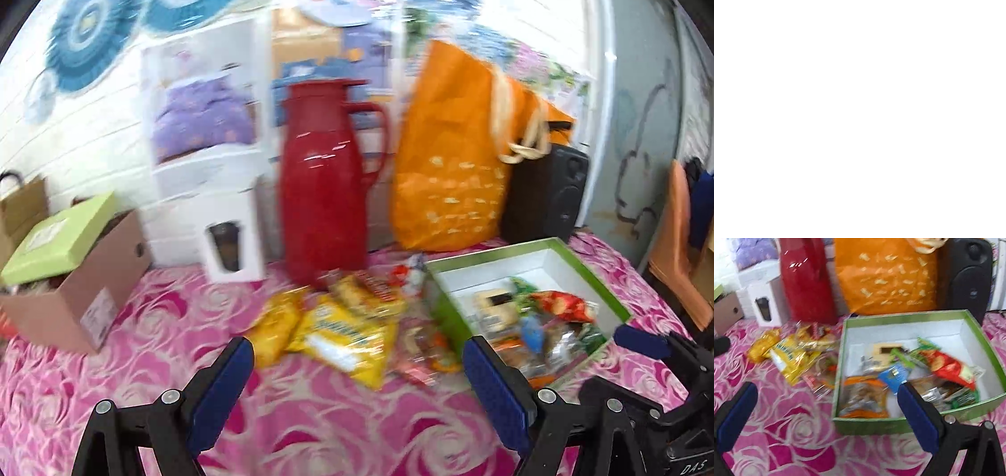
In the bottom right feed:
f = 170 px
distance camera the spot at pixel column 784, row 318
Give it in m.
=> 0.475 meters.
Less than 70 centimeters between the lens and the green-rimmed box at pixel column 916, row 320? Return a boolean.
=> true
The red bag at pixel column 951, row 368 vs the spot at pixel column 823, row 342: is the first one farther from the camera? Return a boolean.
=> false
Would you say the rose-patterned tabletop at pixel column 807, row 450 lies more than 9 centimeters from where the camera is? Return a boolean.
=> true
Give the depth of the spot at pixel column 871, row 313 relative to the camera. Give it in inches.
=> Around 15.9 inches.
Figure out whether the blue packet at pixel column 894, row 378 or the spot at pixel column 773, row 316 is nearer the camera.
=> That's the blue packet at pixel column 894, row 378.
